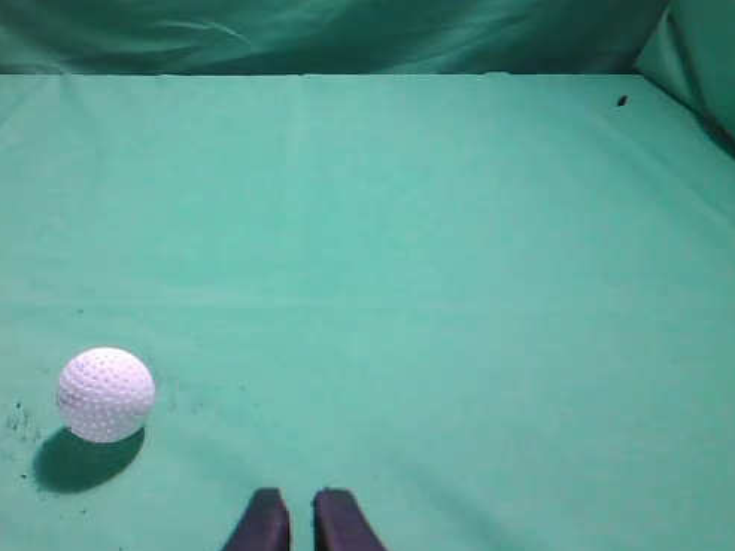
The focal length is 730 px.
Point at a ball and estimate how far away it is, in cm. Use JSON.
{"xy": [106, 395], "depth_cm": 29.5}
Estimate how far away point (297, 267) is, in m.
0.42
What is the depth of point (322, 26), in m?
0.69
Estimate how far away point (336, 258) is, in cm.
43.0
